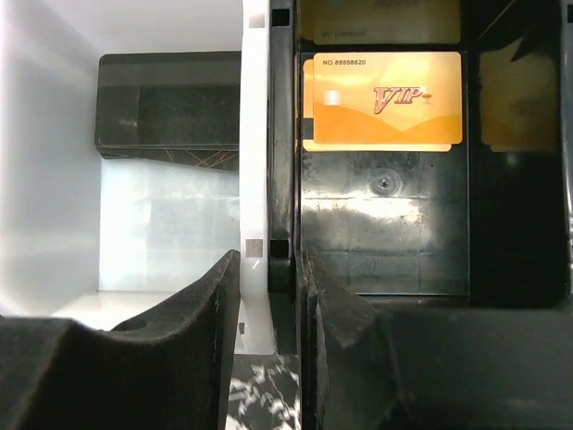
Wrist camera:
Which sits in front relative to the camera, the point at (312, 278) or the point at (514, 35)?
the point at (312, 278)

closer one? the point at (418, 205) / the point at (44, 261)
the point at (44, 261)

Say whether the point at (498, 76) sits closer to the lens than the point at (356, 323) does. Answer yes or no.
no

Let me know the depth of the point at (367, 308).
8.5 cm

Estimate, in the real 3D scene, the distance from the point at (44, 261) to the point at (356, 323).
16.4 cm

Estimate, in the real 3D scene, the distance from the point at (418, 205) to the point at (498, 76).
7.5 cm

